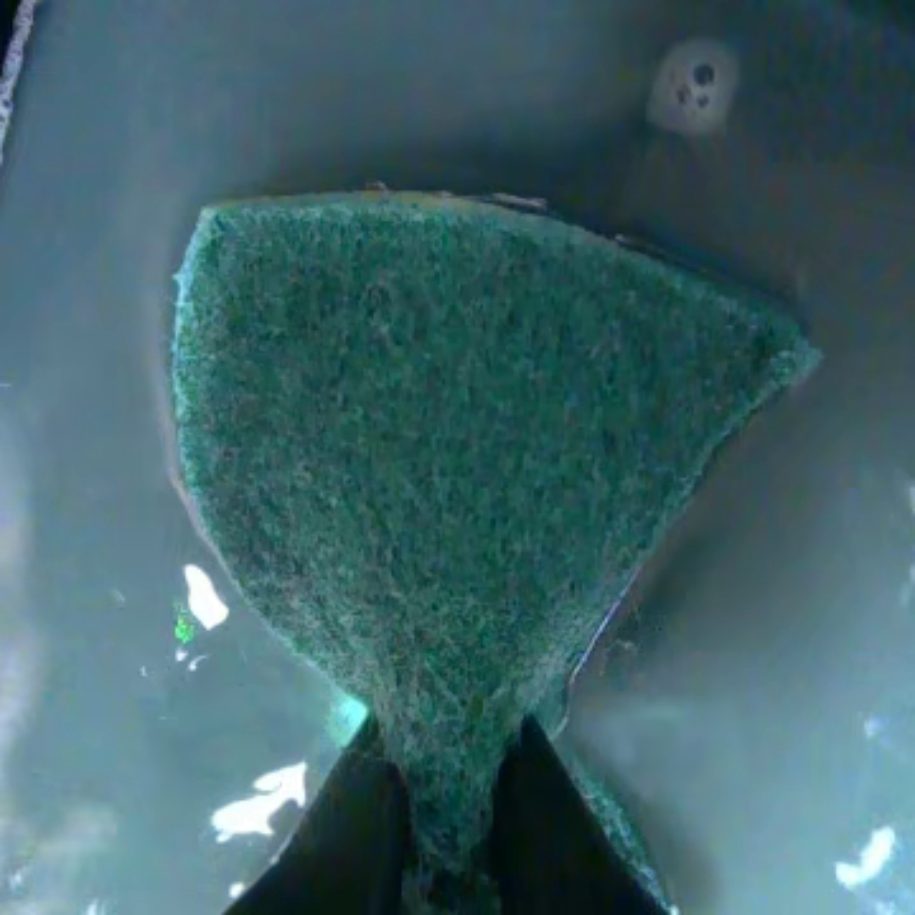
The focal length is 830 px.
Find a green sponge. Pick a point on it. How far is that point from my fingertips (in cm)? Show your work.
Where the fingertips would meet: pixel (440, 750), depth: about 9.5 cm
Green sponge: pixel (468, 385), depth: about 8.6 cm
Ahead = object depth - fingertip depth = 8.6 - 9.5 = -0.9 cm
Right of the fingertips: about 0.3 cm
Down from the fingertips: about -4.1 cm
Distance = sqrt(ahead^2 + right^2 + down^2) = sqrt((-0.9)^2 + 0.3^2 + (-4.1)^2) = 4.2 cm
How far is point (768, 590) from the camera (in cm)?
9.8
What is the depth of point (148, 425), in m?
0.095
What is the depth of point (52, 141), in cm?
8.6
